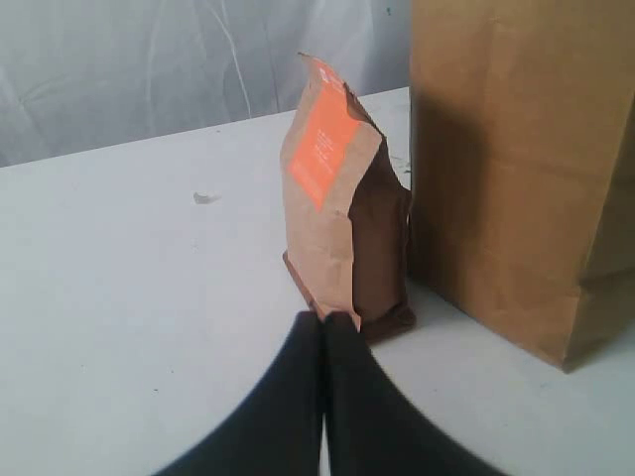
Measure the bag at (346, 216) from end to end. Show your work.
Actual size ≈ 14.7 cm
Opposite edges: (342, 80), (350, 313)
Size in pixels = sqrt((350 - 342)^2 + (313 - 80)^2) = 233 px
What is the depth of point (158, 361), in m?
0.347
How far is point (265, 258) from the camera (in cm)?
43.9
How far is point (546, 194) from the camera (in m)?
0.254
